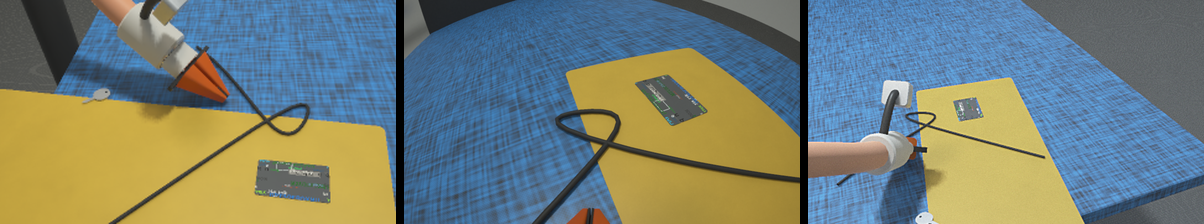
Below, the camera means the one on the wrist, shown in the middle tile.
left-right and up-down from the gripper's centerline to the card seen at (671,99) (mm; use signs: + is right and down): [87, -72]
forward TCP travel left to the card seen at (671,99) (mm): 111
